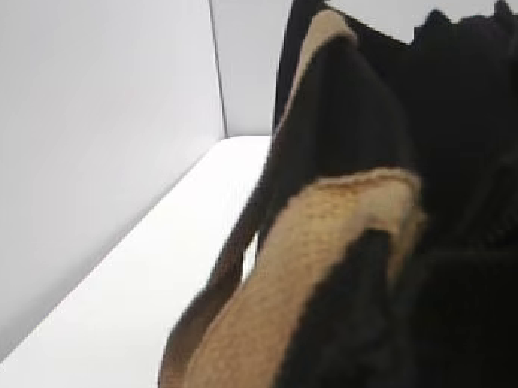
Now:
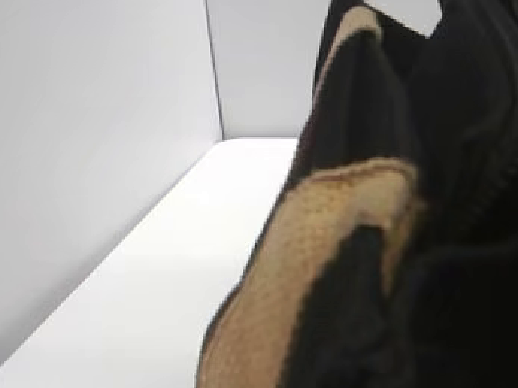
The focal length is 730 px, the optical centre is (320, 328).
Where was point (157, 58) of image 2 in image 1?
[161, 55]
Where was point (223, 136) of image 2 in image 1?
[225, 134]
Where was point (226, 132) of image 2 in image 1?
[228, 129]
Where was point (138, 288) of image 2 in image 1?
[140, 283]
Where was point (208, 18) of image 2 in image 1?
[211, 16]
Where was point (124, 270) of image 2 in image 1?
[127, 266]
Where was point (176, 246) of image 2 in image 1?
[179, 243]
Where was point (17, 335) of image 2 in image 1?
[20, 328]
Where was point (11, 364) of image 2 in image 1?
[14, 357]
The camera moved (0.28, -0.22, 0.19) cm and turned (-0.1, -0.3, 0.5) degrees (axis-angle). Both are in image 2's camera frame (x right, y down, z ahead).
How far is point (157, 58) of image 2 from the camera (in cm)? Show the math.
Same point in image 1: (161, 55)
Lens distortion: small
With the camera's turn undone = (161, 55) rotated by (0.1, 0.3, -0.5) degrees = (163, 55)
Parallax in x = 163 - 157 = 6 px, too small to triangulate
Depth ≈ 44.2 cm
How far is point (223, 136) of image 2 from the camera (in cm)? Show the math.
Same point in image 1: (225, 134)
Lens distortion: small
With the camera's turn undone = (225, 134) rotated by (0.1, 0.3, -0.5) degrees = (227, 134)
Parallax in x = 227 - 223 = 4 px, too small to triangulate
Depth ≈ 55.3 cm
